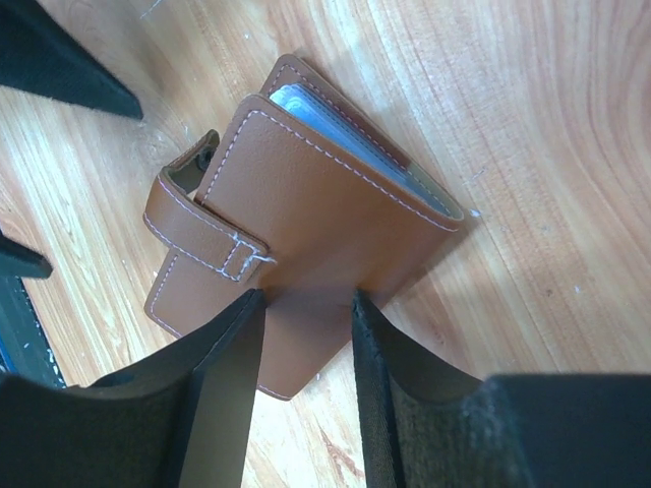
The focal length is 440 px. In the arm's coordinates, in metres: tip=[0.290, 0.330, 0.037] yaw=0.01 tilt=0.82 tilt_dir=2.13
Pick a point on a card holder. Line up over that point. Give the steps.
Card holder: pixel (303, 226)
Spot straight below the gripper: (305, 299)
Offset right in the picture ≈ 0.005 m
Offset up in the picture ≈ 0.027 m
Picture right, in the arm's axes = (cos(yaw), sin(yaw)) = (cos(0.01), sin(0.01)) = (1.000, 0.010)
Picture up, in the arm's axes = (-sin(yaw), cos(yaw)) = (-0.010, 1.000)
Move = offset right × picture right + offset up × picture up = 0.005 × (1.000, 0.010) + 0.027 × (-0.010, 1.000) = (0.005, 0.027) m
Goal = tip + move = (0.290, 0.330) + (0.005, 0.027) = (0.295, 0.357) m
Length of the move = √(0.005² + 0.027²) = 0.027 m
Lined up before moving (within 0.02 m)? 0.027 ≥ 0.02, so no
